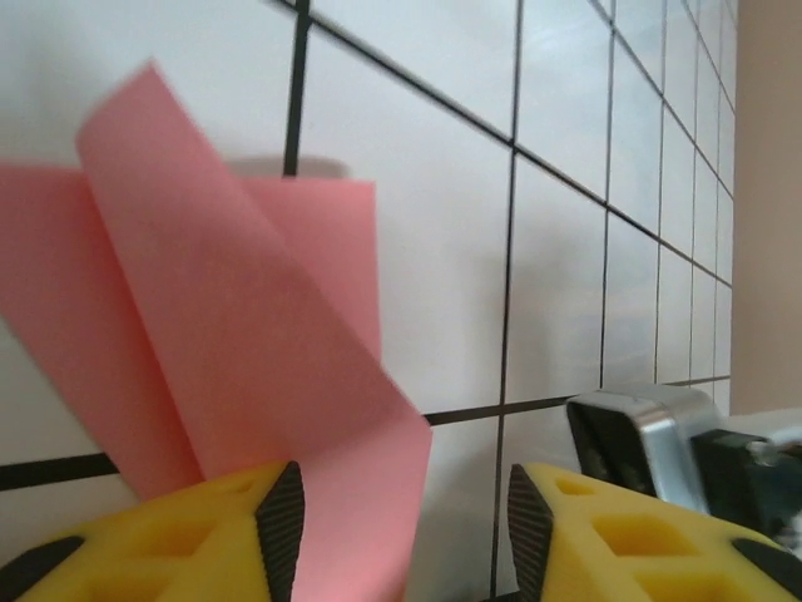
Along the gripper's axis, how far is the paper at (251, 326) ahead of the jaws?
0.019 metres
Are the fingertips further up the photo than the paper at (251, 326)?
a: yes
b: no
b
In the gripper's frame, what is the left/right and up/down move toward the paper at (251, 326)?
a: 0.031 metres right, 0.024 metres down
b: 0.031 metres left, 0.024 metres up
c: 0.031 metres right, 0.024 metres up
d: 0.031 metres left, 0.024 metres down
b
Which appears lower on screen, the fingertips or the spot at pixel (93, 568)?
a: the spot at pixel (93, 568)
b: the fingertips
a
